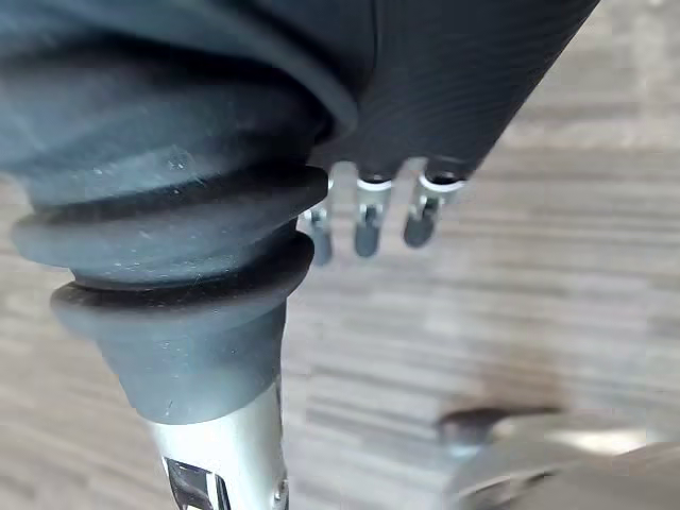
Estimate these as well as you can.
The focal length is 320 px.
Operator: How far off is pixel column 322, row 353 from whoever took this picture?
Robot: 0.588 metres
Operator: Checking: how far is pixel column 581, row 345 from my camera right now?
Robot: 0.486 metres
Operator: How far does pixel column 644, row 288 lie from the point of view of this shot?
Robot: 0.482 metres
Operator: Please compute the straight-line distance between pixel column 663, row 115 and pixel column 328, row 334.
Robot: 0.691 metres
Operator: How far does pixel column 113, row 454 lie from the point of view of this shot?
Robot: 0.671 metres
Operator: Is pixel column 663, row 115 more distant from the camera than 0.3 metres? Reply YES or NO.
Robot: YES
